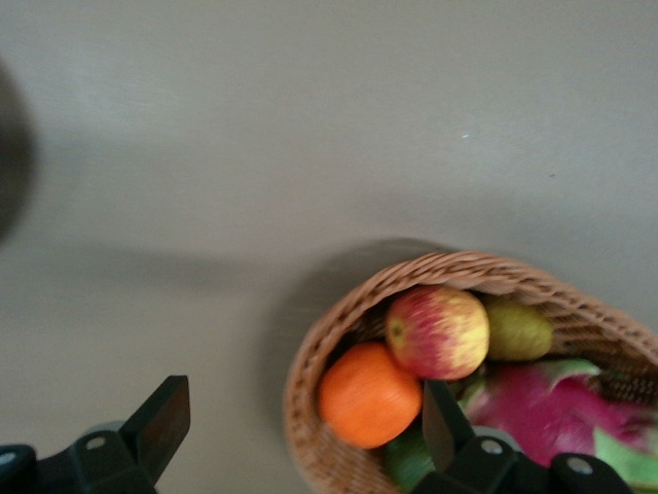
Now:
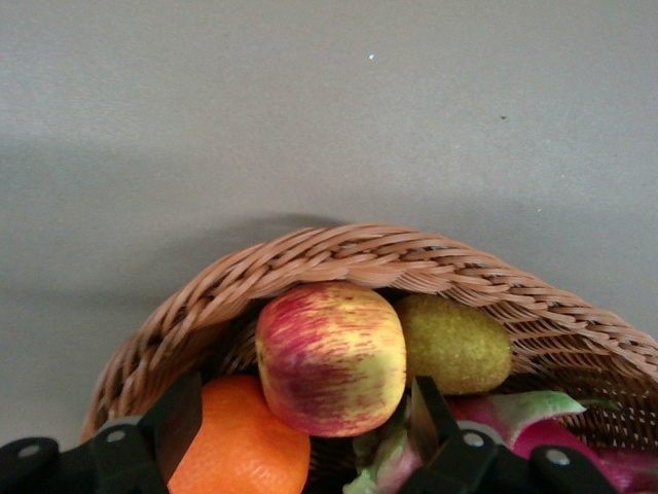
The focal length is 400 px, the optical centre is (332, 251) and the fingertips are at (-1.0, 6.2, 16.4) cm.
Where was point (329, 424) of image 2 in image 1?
[440, 371]
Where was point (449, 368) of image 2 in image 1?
[513, 343]
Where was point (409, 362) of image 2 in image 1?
[490, 336]
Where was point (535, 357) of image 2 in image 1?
[567, 342]
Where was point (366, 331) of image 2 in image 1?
[466, 316]
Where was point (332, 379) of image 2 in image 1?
[446, 343]
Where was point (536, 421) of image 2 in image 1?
[567, 377]
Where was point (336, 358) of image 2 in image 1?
[449, 331]
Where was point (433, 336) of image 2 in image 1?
[502, 321]
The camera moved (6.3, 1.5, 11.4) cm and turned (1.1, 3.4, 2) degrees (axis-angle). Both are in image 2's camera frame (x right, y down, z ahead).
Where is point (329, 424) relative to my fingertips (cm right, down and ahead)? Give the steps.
Same point in image 1: (440, 371)
Lens distortion: small
Without the rotation = (440, 371) rotated by (-1.1, -3.4, -2) degrees = (420, 374)
Disparity in x = 420 - 329 = 91 px
Pixels from centre = 420 - 332 = 88 px
Depth = (focal length * move right - pixels from centre * move ahead) / disparity = (400 * 6.3 - 88 * 11.4) / 91 = (2520 - 1003.2) / 91 = 1516.8 / 91 = 16.7 cm
Right of the camera = (x - centre x) * depth / focal length = (329 - 332) * 16.7 / 400 = -0.1 cm
Down from the camera = (y - centre y) * depth / focal length = (424 - 251) * 16.7 / 400 = 7.2 cm
Offset = (right, down, depth) - fingertips = (-0.1, 7.2, 16.7) - (-1.0, 6.2, 16.4) = (0.9, 1.0, 0.3) cm
Between the fingers? maybe
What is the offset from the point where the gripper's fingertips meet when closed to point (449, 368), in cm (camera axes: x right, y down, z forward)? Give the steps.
Same point in image 1: (513, 343)
Lens distortion: small
Without the rotation = (513, 343) rotated by (-1.1, -3.4, -2) degrees = (489, 343)
Disparity in x = 489 - 449 = 40 px
Pixels from centre = 489 - 332 = 157 px
Depth = (focal length * move right - pixels from centre * move ahead) / disparity = (400 * 6.3 - 157 * 11.4) / 40 = (2520 - 1789.8) / 40 = 730.2 / 40 = 18.3 cm
Right of the camera = (x - centre x) * depth / focal length = (449 - 332) * 18.3 / 400 = 5.4 cm
Down from the camera = (y - centre y) * depth / focal length = (368 - 251) * 18.3 / 400 = 5.4 cm
Offset = (right, down, depth) - fingertips = (5.4, 5.4, 18.3) - (-1.0, 6.2, 16.4) = (6.4, -0.8, 1.9) cm
Between the fingers? no
